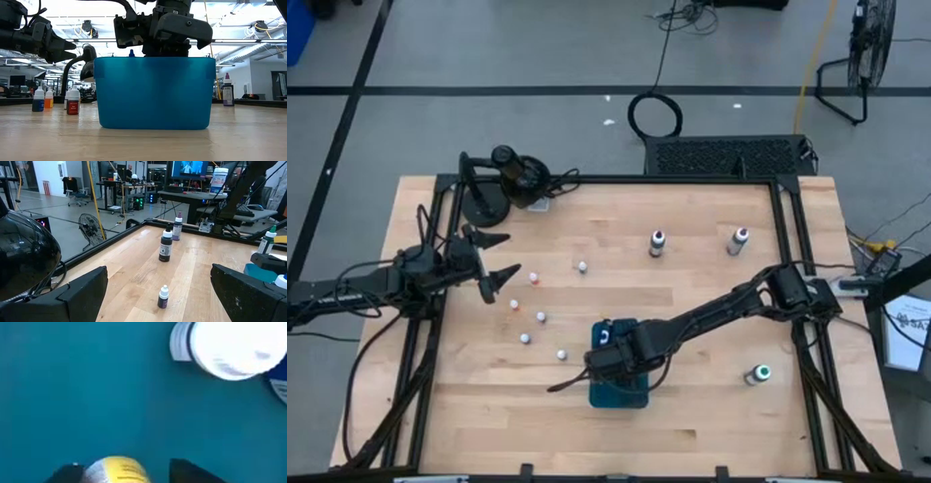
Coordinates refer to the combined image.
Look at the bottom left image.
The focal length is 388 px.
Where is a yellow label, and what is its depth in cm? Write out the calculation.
Location: (127, 472)
Endpoints: (104, 468), (148, 476)
Apparent span = sqrt((148 - 104)**2 + (476 - 468)**2) = 45 px
Actual span ~ 1.2 cm
Depth = focal length * actual span / apparent span = 388 * 1.2 / 45 = 10.3 cm
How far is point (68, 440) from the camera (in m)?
0.120
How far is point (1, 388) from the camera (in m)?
0.118
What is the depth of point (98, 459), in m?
0.120
